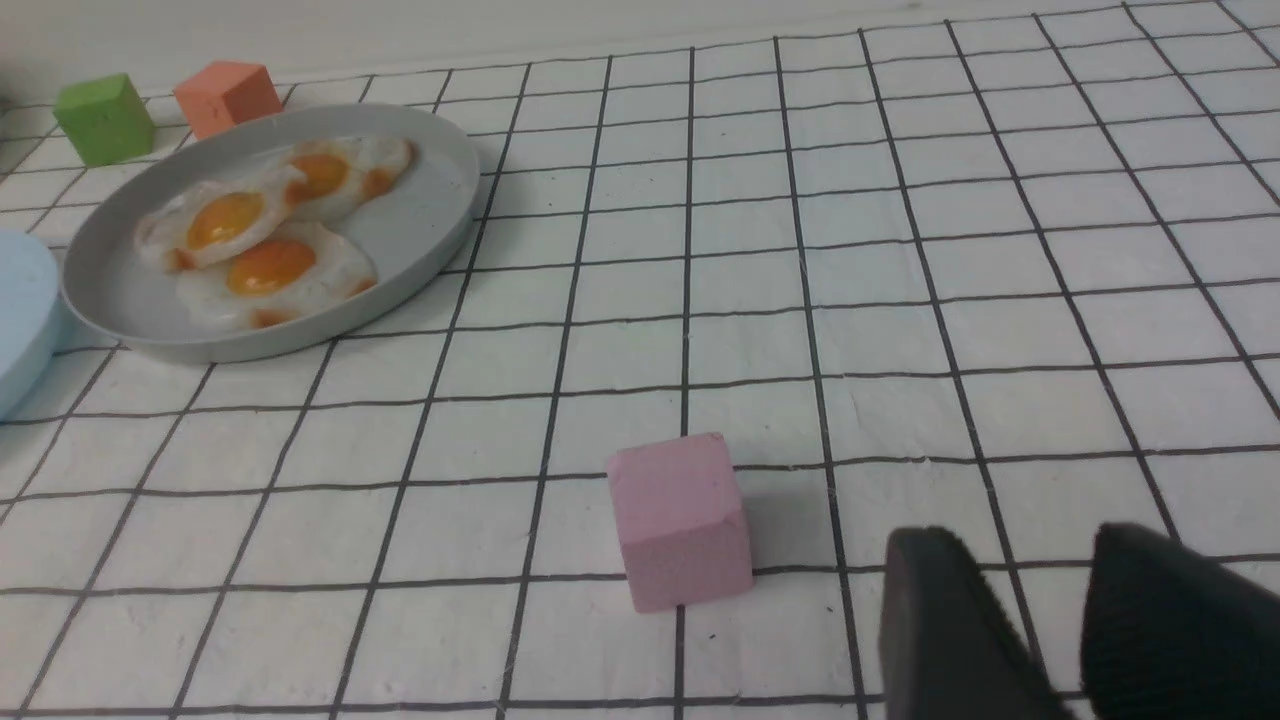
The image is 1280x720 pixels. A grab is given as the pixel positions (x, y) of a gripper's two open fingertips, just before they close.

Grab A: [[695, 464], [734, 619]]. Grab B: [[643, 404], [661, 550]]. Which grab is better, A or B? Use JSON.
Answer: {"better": "A", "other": "finger_hits_object"}

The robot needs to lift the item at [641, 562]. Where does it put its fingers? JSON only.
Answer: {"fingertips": [[587, 559], [777, 524]]}

